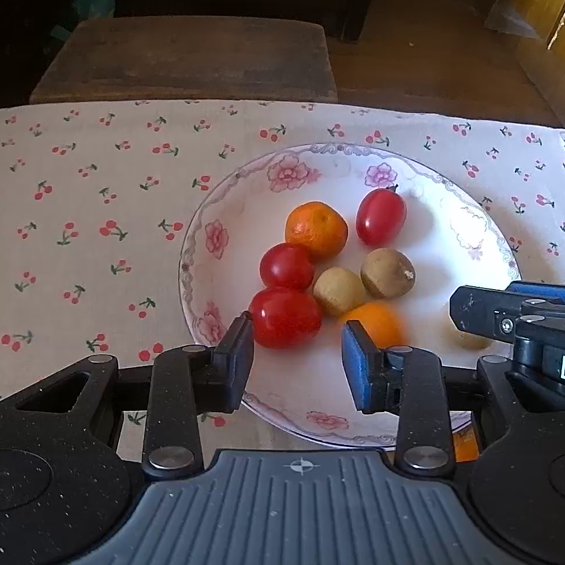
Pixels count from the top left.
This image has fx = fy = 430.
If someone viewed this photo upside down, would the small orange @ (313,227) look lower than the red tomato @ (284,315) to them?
yes
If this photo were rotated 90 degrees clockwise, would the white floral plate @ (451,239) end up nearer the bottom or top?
bottom
